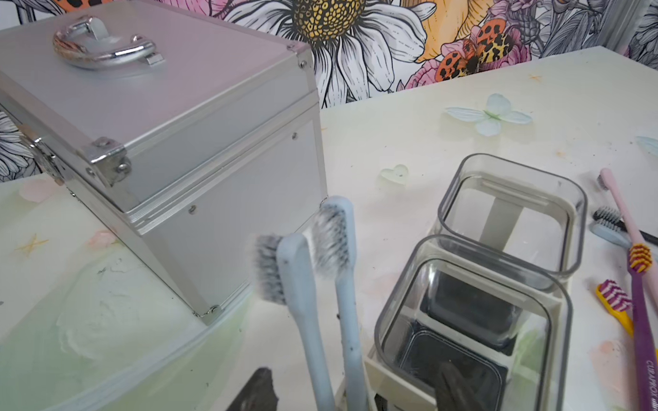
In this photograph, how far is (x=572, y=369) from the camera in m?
0.221

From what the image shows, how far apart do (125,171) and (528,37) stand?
0.651 meters

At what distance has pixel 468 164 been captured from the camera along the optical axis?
212 millimetres

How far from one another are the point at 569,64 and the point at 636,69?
106 mm

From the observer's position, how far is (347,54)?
0.470m

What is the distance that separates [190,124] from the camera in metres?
0.192

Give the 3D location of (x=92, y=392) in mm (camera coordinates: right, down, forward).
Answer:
(-170, 127, 251)

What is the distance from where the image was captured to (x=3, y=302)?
0.312 meters

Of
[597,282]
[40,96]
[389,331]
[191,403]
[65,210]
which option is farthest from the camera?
[65,210]

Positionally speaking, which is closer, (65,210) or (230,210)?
(230,210)

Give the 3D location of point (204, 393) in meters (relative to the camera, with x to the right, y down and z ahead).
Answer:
(-0.088, 0.126, 0.241)

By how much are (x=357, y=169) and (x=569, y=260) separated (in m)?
0.256

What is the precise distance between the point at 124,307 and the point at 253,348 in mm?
125

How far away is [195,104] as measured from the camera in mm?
192

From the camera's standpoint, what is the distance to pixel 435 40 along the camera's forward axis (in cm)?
49.9

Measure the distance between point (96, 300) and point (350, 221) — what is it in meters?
0.305

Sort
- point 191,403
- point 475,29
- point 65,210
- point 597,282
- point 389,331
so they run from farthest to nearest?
1. point 475,29
2. point 65,210
3. point 597,282
4. point 191,403
5. point 389,331

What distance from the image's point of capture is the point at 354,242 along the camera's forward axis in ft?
0.315

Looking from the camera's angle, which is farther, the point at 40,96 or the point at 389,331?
the point at 40,96

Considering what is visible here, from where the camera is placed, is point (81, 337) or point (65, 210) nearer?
point (81, 337)

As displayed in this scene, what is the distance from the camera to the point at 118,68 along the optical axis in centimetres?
23.4

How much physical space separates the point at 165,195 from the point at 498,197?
21.8 centimetres

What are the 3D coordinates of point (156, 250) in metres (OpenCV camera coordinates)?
(-0.103, 0.026, 0.206)
